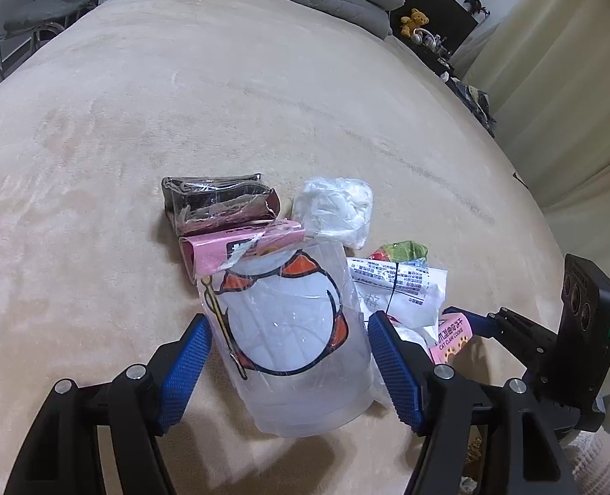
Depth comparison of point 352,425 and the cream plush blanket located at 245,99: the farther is the cream plush blanket located at 245,99.
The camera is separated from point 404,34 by 55.1 inches.
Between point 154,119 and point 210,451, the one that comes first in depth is point 210,451.
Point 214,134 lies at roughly 7.7 inches from the camera.
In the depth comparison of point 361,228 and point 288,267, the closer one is point 288,267.
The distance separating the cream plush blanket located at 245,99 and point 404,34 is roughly 76.4 inches.
